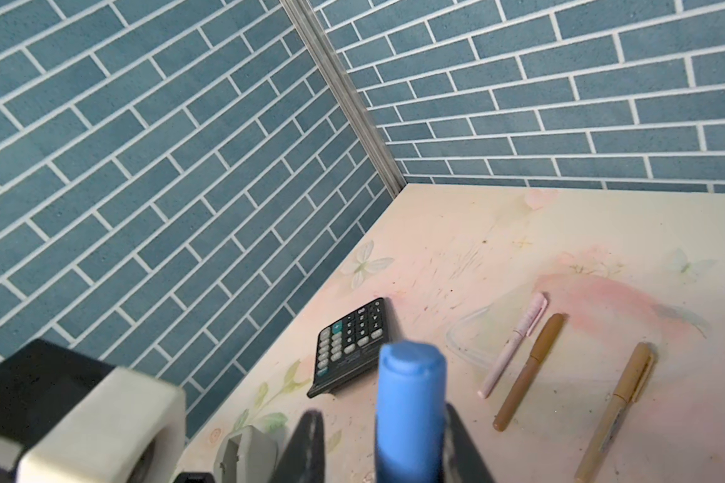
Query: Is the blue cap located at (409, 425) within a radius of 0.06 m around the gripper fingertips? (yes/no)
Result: Yes.
